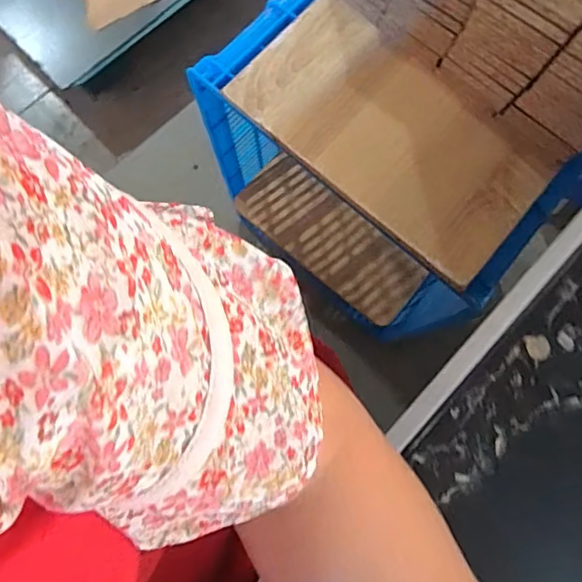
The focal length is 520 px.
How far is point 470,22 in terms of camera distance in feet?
1.658

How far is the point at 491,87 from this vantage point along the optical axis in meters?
0.568

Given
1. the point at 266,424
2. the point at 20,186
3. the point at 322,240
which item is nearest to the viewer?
the point at 20,186

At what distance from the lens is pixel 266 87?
0.614 meters

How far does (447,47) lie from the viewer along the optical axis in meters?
0.572

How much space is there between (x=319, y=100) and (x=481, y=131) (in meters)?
0.199

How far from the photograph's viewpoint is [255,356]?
190 millimetres

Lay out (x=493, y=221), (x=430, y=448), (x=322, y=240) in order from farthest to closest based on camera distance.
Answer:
(x=322, y=240)
(x=493, y=221)
(x=430, y=448)

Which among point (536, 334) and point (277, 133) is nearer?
point (536, 334)

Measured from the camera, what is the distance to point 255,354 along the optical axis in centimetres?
19.0

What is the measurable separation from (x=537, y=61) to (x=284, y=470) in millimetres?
486

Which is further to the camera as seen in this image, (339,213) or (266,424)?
(339,213)

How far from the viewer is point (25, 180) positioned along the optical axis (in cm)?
12.7

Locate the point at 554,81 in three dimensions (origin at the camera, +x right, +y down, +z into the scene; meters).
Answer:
(0.266, -0.213, 0.499)

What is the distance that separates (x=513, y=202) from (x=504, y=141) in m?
0.077

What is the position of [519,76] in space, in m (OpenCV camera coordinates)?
(0.244, -0.231, 0.528)

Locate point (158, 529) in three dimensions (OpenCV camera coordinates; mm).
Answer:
(-51, 92, 219)

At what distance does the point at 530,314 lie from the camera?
1.030ft

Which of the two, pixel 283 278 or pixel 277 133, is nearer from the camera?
pixel 283 278

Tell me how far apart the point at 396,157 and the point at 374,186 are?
0.153 feet

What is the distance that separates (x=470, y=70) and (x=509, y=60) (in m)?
0.056

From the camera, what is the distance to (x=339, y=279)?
105.1cm

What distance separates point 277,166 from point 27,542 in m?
0.986
